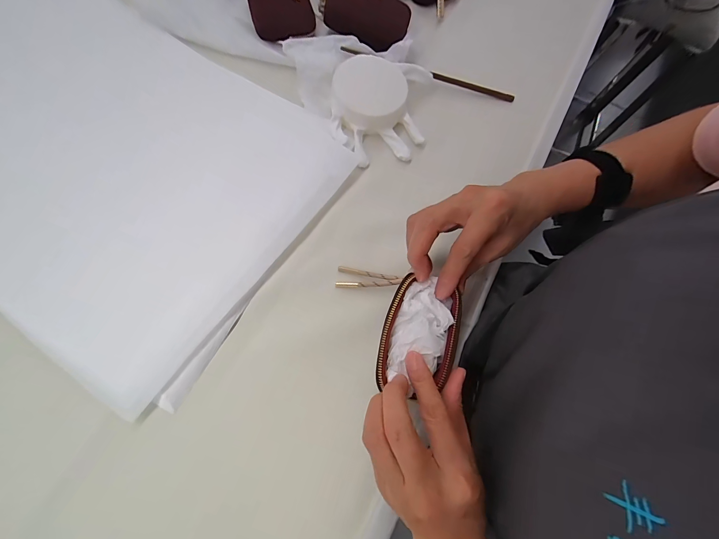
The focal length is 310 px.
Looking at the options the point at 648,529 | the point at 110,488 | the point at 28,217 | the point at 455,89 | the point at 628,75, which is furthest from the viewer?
the point at 628,75

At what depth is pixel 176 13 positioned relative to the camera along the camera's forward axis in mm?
411

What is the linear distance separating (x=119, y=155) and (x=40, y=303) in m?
0.19

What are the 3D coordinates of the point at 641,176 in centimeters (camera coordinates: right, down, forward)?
(26.2, -8.7, 28.4)

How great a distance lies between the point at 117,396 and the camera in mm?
279

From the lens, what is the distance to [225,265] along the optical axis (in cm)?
35.7

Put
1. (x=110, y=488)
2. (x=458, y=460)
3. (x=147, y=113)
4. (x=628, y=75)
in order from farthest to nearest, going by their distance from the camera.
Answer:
(x=628, y=75)
(x=147, y=113)
(x=110, y=488)
(x=458, y=460)

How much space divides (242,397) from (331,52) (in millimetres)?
440

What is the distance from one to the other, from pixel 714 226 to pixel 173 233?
17.70 inches

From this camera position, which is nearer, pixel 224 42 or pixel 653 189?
pixel 653 189

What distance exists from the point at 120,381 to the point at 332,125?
1.152 ft

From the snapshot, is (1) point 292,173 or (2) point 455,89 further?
(2) point 455,89

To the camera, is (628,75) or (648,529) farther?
(628,75)

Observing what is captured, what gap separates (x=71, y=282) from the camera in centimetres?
31.9

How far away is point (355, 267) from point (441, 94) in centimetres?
28.2

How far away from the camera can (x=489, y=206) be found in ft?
0.77

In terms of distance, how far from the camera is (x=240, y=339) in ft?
1.06

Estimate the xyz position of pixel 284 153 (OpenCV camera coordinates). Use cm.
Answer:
(-9.3, -14.6, 38.6)

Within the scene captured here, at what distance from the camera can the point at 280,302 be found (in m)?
0.33

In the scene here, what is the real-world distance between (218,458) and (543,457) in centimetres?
29.3

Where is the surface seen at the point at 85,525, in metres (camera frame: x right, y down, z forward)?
(-0.236, 0.221, 0.265)

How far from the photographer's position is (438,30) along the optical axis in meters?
0.47

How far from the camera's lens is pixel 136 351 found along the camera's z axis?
1.002ft
